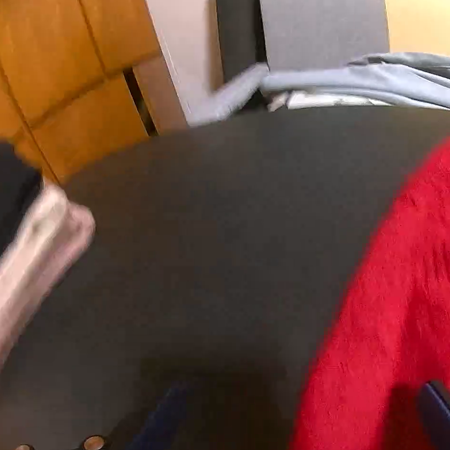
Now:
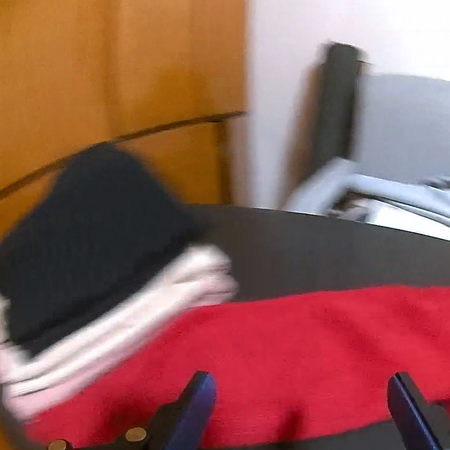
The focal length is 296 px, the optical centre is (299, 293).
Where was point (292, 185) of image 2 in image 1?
hidden
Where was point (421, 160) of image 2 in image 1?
[338, 43]
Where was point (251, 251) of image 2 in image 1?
[135, 172]
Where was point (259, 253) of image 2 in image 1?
[141, 171]
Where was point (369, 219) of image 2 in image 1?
[282, 110]
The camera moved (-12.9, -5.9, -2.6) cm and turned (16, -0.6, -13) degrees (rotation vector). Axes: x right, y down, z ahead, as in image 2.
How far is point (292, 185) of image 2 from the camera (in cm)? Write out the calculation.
In image 1: hidden, so can't triangulate
Estimated depth ~ 129.9 cm
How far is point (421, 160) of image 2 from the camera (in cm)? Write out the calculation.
In image 1: (338, 43)
Lens distortion: too large to triangulate
Estimated depth ~ 81.9 cm
